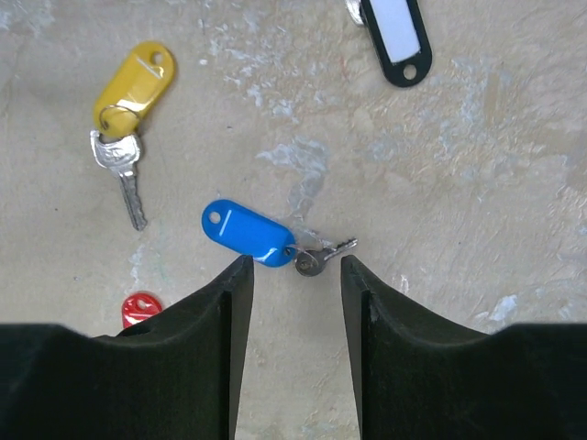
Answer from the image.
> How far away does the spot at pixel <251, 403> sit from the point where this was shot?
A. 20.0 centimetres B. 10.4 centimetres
A
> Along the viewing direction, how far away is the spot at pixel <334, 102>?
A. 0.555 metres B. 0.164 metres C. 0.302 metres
B
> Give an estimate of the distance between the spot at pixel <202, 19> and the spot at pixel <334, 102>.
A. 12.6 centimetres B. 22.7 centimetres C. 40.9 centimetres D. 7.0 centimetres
D
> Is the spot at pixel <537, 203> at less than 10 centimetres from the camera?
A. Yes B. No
B
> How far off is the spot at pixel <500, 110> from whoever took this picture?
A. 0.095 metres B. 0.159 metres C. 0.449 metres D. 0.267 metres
B
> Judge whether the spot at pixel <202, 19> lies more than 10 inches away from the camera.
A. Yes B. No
B
